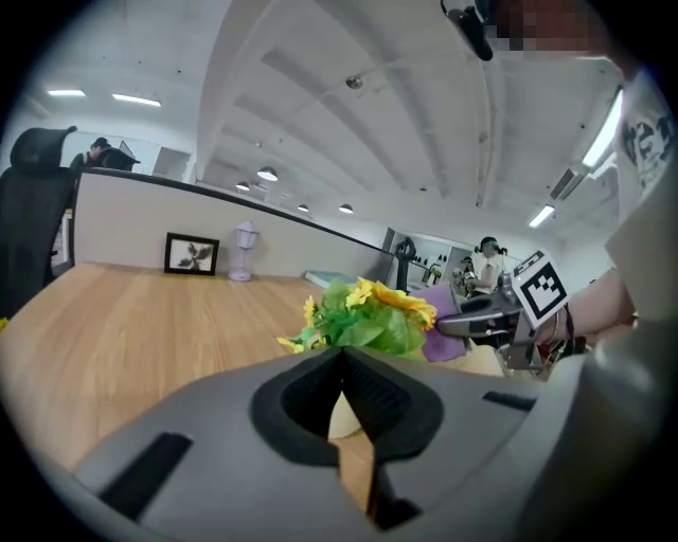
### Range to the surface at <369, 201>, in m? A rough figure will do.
5.61 metres.

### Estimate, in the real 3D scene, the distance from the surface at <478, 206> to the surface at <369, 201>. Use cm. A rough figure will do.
360 centimetres.

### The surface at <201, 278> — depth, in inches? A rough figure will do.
15 inches.

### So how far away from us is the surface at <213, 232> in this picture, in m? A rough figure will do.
0.41 metres.

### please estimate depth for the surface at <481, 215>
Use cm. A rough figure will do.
351 centimetres.

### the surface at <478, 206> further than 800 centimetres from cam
No.

